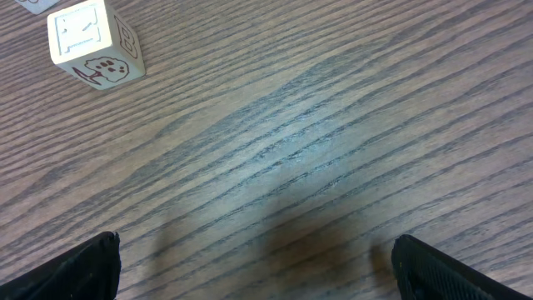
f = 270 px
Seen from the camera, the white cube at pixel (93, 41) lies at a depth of 126 mm.
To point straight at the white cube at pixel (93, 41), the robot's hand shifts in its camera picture up.
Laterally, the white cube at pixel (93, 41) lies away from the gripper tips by 80 mm to the left.
